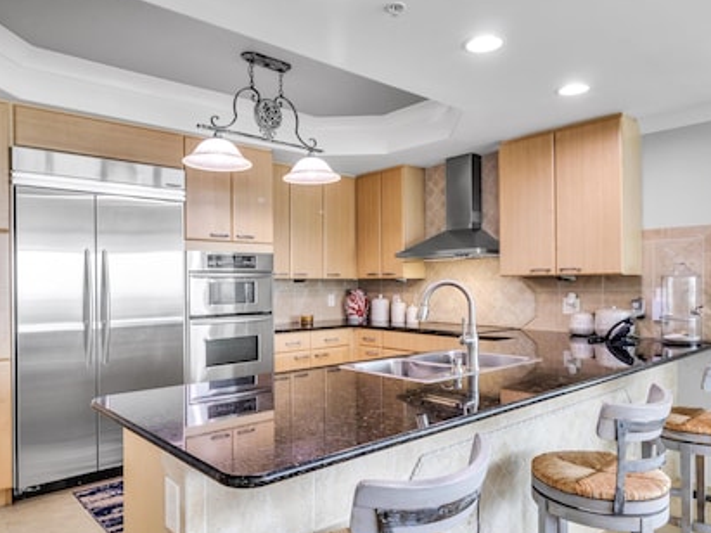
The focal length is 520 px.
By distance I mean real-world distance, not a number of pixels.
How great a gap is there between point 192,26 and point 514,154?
236 centimetres

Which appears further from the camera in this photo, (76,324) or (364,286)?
(364,286)

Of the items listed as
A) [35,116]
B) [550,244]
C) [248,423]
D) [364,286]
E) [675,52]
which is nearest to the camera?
[248,423]

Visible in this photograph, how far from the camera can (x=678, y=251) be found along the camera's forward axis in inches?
133

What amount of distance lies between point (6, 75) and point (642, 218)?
393 centimetres

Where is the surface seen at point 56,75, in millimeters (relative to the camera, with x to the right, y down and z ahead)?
(-1754, -1113, 3065)

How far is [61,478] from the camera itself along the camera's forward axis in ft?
10.0

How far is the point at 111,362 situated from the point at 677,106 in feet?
12.5

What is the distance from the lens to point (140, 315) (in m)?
3.38

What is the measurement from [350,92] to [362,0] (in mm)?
1710

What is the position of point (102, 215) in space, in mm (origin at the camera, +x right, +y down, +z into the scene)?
(-1581, -315, 3245)

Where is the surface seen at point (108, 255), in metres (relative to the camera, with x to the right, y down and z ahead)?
(-1.56, -0.07, 3.25)

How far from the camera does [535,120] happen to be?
11.5 feet

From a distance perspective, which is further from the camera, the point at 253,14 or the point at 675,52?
the point at 675,52

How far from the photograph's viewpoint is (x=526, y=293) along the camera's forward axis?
4184 millimetres

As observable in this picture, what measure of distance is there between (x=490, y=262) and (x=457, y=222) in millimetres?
437

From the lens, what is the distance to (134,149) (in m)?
3.42

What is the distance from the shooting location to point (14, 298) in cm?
294

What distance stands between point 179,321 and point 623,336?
9.41 ft

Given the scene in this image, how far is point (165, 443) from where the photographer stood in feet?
3.91

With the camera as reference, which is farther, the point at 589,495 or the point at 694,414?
the point at 694,414

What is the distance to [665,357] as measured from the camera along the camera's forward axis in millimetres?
2469

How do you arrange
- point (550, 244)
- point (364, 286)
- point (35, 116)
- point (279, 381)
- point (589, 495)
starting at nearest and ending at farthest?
point (589, 495) < point (279, 381) < point (35, 116) < point (550, 244) < point (364, 286)
